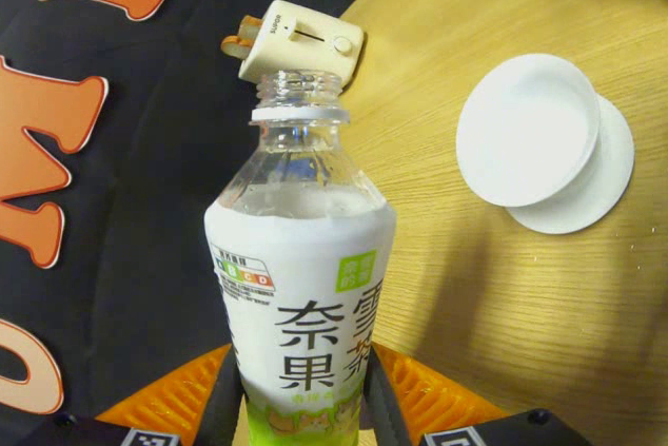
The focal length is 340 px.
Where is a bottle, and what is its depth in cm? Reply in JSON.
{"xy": [301, 219], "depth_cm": 7.8}
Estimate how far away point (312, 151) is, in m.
0.093
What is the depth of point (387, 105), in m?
0.337
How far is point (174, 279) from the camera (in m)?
0.547
